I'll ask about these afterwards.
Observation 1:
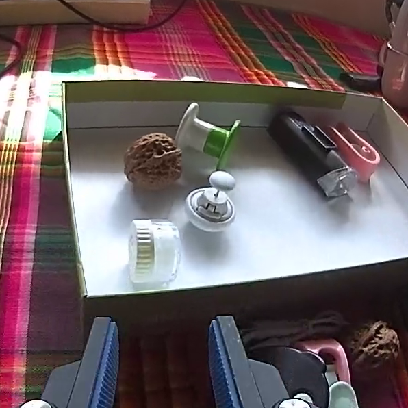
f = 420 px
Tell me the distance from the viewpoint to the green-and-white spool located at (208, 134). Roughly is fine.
about 23 centimetres
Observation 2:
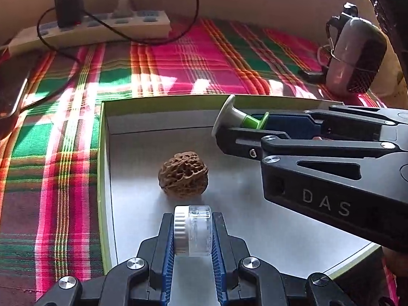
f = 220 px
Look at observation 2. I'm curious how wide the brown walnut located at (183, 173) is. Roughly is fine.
about 3 centimetres
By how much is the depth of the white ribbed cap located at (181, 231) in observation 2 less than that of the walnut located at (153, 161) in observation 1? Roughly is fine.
11 centimetres
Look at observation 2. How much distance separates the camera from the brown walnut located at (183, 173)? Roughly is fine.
about 13 centimetres
